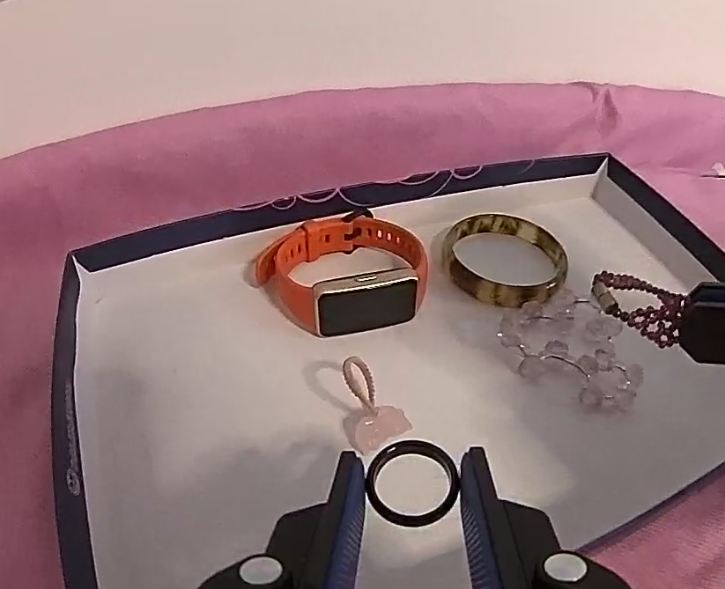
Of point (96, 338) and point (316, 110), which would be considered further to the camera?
point (316, 110)

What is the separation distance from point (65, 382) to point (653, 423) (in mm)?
225

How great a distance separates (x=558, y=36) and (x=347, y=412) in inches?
11.81

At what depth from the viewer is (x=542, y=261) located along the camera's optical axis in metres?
0.262

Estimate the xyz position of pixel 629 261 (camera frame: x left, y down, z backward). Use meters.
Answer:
(-0.143, -0.019, -0.267)

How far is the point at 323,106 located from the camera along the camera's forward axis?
1.009 feet

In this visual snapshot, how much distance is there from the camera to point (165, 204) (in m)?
0.299

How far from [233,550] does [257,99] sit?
0.249 m

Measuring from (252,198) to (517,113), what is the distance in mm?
182

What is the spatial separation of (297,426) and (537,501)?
0.292 ft

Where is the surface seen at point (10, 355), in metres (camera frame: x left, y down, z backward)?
(0.167, 0.025, -0.216)

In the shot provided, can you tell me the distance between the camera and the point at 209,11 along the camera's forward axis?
0.263 metres

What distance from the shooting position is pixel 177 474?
17.3 cm

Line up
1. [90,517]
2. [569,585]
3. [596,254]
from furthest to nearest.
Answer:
[596,254] → [90,517] → [569,585]

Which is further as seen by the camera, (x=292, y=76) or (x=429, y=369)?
(x=292, y=76)

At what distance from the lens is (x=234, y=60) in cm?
28.6

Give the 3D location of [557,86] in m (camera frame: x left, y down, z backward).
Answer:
(-0.136, -0.151, -0.351)

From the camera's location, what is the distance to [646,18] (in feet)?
1.108

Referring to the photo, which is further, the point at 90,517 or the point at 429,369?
the point at 429,369

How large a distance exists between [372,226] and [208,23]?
15.1 cm

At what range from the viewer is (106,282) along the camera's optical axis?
0.750 ft

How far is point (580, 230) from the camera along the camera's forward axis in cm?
28.5

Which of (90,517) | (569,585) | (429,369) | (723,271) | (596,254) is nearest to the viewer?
(569,585)
